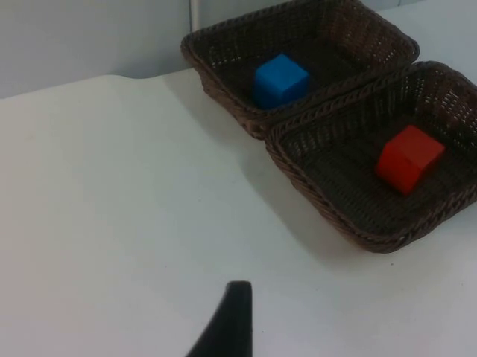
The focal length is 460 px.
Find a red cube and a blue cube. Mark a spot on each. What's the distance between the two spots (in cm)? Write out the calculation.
Red cube: at (408, 158), depth ≈ 50.2 cm
Blue cube: at (281, 81), depth ≈ 57.1 cm
Difference across the image ≈ 16.6 cm
Depth difference = 57.1 - 50.2 = 6.9 cm
Distance = sqrt(difference across the image^2 + depth difference^2) = sqrt(16.6^2 + 6.9^2) = 18.0 cm
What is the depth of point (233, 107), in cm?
54.4
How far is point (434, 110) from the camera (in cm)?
62.1
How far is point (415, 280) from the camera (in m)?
0.48
